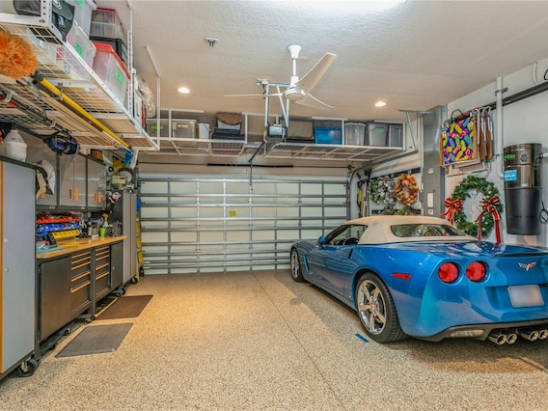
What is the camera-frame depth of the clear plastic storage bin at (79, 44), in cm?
180.0
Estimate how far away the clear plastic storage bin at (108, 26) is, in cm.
233.8
